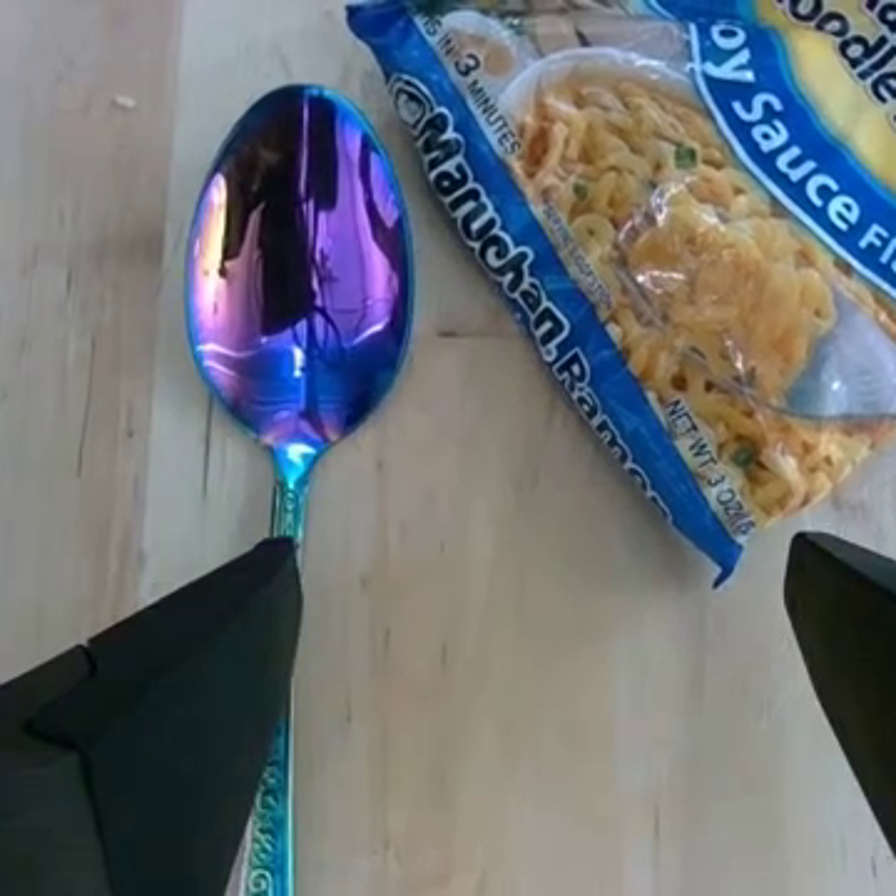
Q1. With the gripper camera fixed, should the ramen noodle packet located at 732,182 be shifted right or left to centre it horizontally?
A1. Left.

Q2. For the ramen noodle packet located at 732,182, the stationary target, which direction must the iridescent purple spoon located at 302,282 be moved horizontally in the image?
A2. Right.

